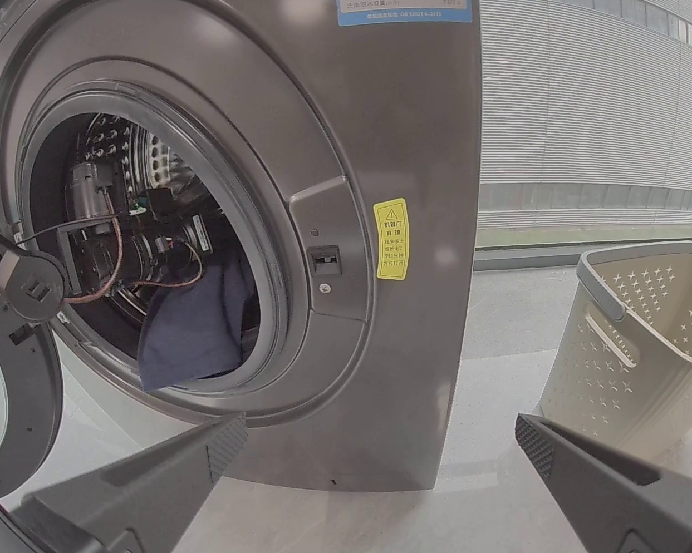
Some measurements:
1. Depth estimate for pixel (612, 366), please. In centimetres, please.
Approximately 28.5 cm.
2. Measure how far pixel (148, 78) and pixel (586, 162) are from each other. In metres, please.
Approximately 1.217 m.
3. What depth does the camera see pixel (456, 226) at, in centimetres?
Approximately 16.9 cm.
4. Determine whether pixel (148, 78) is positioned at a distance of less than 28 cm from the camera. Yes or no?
Yes.
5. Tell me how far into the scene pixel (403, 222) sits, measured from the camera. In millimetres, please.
Approximately 173 mm.
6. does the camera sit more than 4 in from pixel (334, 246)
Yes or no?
Yes.
